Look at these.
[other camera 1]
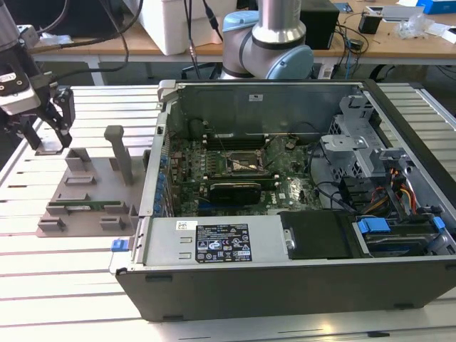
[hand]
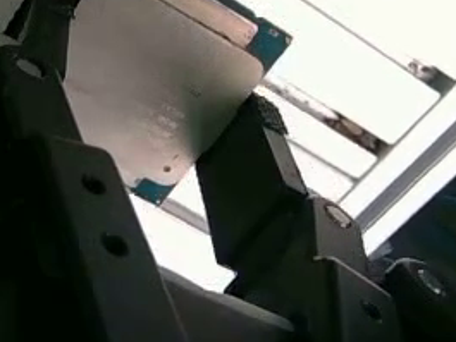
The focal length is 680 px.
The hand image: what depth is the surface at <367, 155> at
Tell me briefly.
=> 0.331m from the camera.
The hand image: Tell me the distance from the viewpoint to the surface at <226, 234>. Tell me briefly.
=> The surface at <226, 234> sits about 0.143m away.
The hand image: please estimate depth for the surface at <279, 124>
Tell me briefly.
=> The camera is 0.153m from the surface at <279, 124>.
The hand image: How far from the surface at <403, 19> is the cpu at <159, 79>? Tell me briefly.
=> That's roughly 0.176m.
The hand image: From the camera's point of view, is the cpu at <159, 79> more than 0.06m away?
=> yes
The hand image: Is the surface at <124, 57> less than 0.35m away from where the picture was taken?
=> yes
